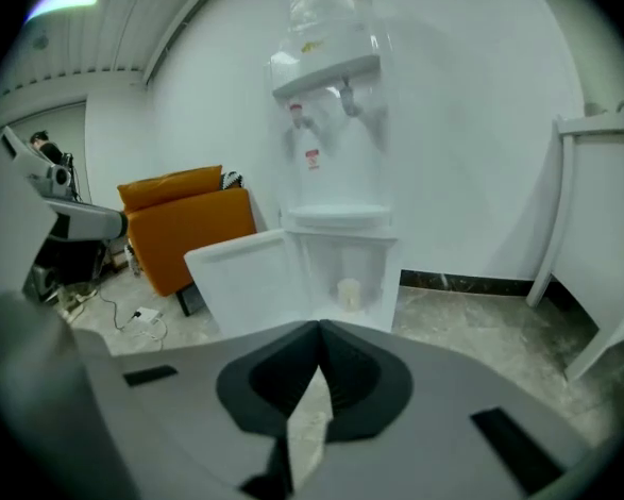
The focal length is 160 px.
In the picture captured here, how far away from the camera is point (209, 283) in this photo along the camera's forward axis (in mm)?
401

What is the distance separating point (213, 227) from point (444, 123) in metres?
1.136

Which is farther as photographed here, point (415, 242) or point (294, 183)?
point (415, 242)

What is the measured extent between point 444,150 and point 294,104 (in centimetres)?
54.6

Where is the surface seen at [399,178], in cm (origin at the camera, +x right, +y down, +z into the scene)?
(15.6, -12.8, 24.9)

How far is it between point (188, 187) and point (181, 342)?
2.370ft

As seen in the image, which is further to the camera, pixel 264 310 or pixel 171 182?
pixel 171 182

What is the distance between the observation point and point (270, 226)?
96.8 centimetres

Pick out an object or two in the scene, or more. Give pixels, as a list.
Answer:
- water dispenser [327, 71]

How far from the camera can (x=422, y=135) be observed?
1.413ft

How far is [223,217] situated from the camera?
82.9 centimetres

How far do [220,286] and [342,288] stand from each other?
0.382m

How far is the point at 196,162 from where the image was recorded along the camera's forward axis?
3.589 ft

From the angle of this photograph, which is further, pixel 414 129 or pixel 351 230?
pixel 414 129

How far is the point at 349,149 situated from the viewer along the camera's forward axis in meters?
0.288

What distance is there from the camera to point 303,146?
330 millimetres

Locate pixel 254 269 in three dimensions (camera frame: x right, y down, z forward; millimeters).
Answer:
(-169, 59, 457)

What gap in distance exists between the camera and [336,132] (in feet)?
0.929
